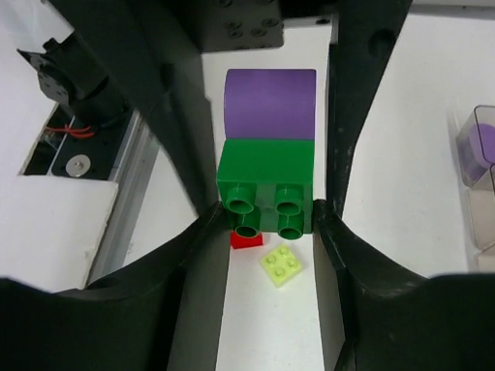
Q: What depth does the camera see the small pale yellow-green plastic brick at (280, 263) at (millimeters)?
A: 390
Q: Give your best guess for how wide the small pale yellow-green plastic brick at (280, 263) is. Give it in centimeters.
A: 3.3
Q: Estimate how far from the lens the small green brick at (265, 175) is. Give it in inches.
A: 4.9
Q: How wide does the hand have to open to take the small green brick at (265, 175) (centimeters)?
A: 3.1
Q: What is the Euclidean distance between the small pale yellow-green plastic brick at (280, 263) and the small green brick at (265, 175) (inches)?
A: 11.1
